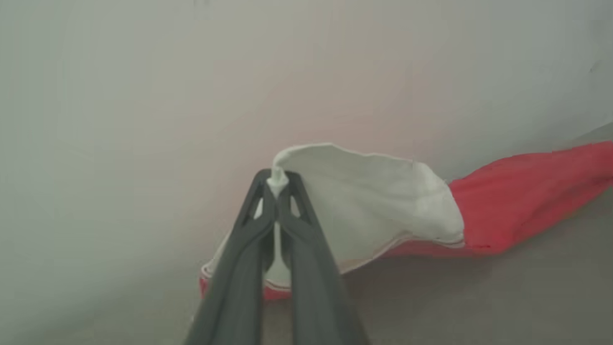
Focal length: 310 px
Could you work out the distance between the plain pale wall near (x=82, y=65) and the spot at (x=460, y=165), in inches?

Straight line: 24 in.

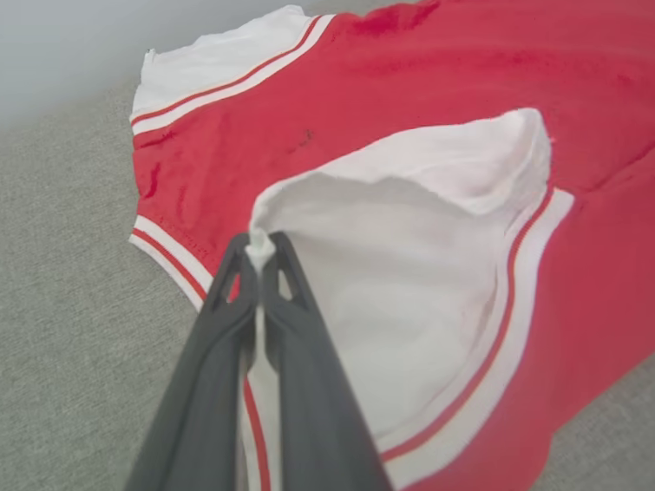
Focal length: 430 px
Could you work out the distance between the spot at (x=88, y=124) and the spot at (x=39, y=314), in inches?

Straight line: 6 in.

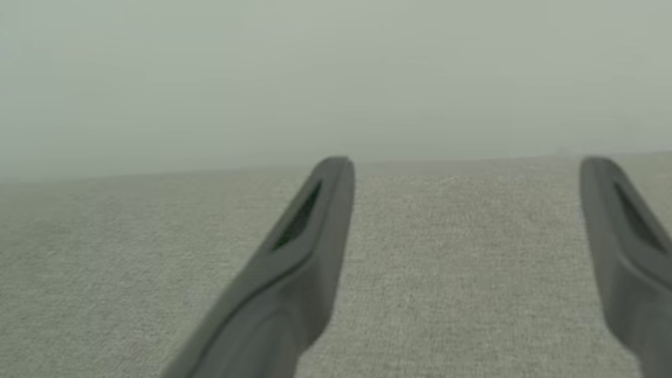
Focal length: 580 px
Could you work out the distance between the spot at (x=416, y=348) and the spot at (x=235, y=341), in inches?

Straight line: 9 in.

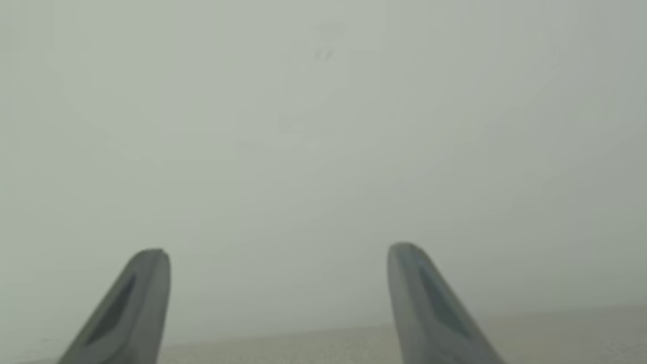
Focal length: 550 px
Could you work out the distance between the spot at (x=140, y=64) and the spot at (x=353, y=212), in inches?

Straight line: 12 in.

